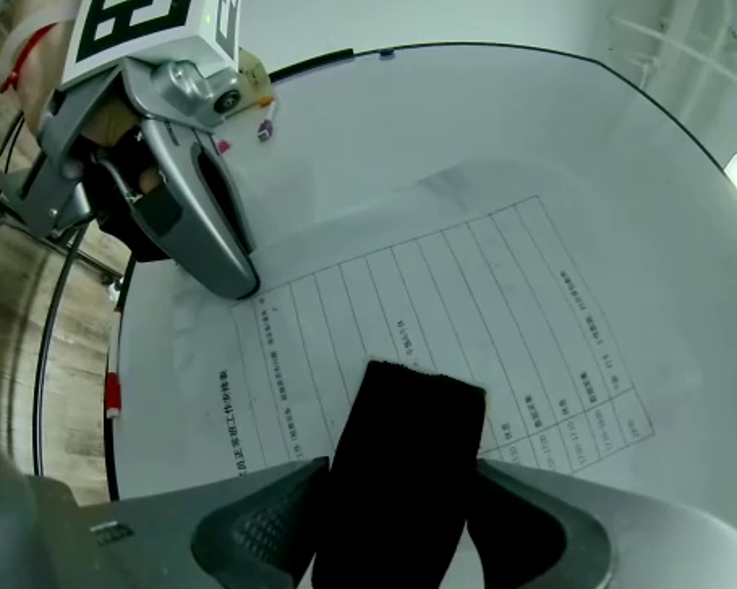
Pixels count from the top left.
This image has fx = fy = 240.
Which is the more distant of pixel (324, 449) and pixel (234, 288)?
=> pixel (234, 288)
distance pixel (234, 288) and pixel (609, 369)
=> ~22.3 centimetres
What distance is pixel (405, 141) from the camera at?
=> ~21.8 centimetres
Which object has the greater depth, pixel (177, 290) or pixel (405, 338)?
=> pixel (177, 290)
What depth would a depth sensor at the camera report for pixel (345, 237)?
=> ~17.5 centimetres
